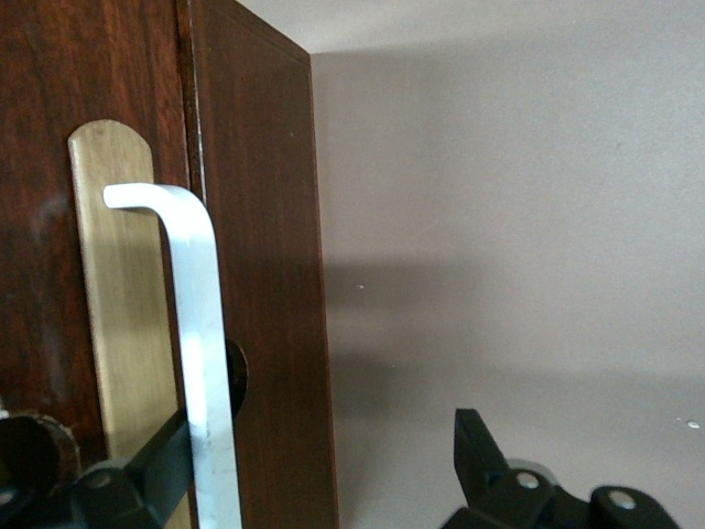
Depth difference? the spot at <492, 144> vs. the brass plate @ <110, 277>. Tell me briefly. Roughly 100 mm.
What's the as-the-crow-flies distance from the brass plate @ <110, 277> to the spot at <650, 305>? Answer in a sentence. It comes to 241 mm.
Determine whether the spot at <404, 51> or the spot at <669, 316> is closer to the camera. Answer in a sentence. The spot at <669, 316> sits closer.
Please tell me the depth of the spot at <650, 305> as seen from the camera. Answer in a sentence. The depth is 215 mm.
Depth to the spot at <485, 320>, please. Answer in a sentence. It's roughly 248 mm from the lens.
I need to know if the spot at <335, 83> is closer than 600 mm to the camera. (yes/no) yes
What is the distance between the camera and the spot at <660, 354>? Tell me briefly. Depth: 216 mm.
